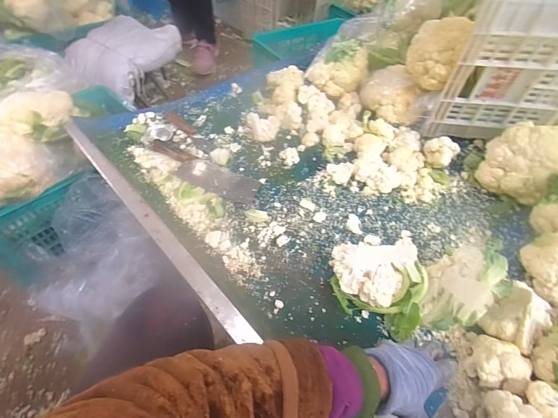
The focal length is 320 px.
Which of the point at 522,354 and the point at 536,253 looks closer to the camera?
the point at 522,354

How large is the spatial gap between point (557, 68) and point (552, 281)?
1.421 feet

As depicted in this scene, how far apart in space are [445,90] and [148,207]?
674 millimetres

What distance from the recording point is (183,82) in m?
1.63

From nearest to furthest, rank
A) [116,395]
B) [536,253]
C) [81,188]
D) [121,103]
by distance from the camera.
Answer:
[116,395], [536,253], [81,188], [121,103]

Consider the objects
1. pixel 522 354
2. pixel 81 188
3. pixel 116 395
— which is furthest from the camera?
pixel 81 188

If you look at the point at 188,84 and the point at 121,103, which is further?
the point at 188,84

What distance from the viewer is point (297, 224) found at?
630 mm

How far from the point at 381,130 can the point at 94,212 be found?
29.19 inches

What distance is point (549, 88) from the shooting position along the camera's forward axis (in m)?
0.67

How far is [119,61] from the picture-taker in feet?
3.88

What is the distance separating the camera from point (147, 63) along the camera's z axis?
1.21 m

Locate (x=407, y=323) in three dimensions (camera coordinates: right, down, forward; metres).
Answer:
(0.201, 0.180, 0.502)

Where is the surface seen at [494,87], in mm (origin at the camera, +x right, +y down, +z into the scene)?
(466, -262, 694)

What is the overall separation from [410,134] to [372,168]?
6.77 inches

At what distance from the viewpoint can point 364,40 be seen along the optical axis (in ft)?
2.58

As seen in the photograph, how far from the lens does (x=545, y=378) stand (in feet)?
1.49

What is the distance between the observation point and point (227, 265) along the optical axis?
1.832 ft

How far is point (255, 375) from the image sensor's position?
1.002ft

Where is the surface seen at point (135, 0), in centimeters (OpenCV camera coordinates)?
(-93.3, -136.0, 208.8)

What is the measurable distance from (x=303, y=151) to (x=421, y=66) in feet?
1.03

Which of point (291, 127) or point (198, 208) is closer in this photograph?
point (198, 208)

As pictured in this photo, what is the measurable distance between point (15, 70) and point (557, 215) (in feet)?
5.04
